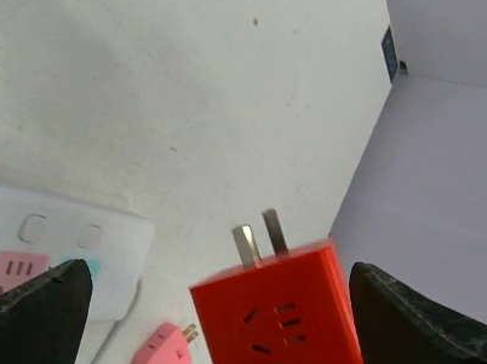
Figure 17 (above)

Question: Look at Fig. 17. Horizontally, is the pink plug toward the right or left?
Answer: left

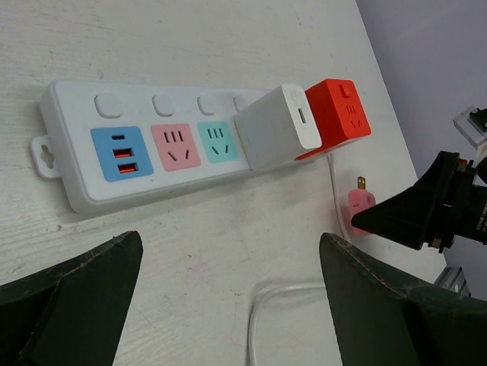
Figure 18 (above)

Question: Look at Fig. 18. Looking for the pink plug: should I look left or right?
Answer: right

